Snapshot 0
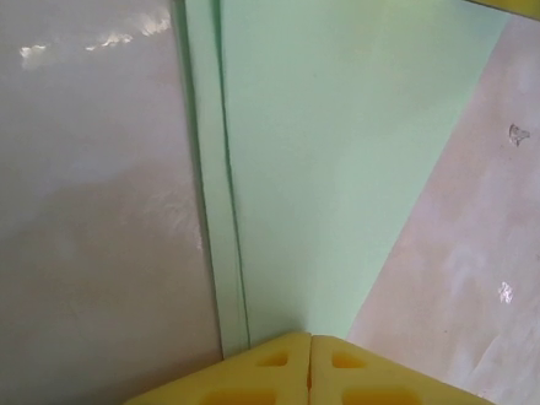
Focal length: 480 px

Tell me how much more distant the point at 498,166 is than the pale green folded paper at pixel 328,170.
The point at 498,166 is farther from the camera than the pale green folded paper at pixel 328,170 by 3.7 centimetres.
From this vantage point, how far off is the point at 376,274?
The point at 376,274 appears at a camera distance of 10.5 centimetres.
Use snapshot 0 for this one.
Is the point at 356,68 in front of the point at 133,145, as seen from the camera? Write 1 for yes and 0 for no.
0
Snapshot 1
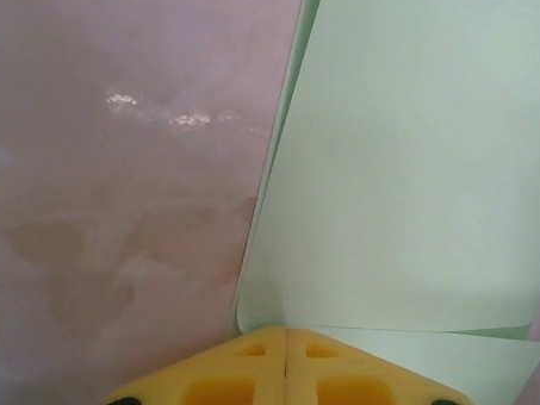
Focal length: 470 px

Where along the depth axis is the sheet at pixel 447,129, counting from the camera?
The distance between the camera and the sheet at pixel 447,129 comes out to 10.5 centimetres.
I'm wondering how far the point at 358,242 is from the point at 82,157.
distance from the point at 82,157 to the point at 358,242 is roughly 5.7 centimetres
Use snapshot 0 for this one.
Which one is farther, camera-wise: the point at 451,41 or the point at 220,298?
When the point at 451,41 and the point at 220,298 are compared by camera distance, the farther is the point at 451,41.
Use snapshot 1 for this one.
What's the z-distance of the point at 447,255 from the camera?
The camera sees the point at 447,255 at a depth of 11.5 centimetres.
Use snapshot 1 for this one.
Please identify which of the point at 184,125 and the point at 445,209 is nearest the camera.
The nearer to the camera, of the point at 184,125 and the point at 445,209, is the point at 184,125.
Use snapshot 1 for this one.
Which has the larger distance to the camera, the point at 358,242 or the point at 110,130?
Depth comparison of the point at 358,242 and the point at 110,130: the farther is the point at 358,242.
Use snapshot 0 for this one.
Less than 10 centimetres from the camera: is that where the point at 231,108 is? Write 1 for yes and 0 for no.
1
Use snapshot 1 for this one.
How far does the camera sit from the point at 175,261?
The z-distance from the camera to the point at 175,261 is 8.2 centimetres.
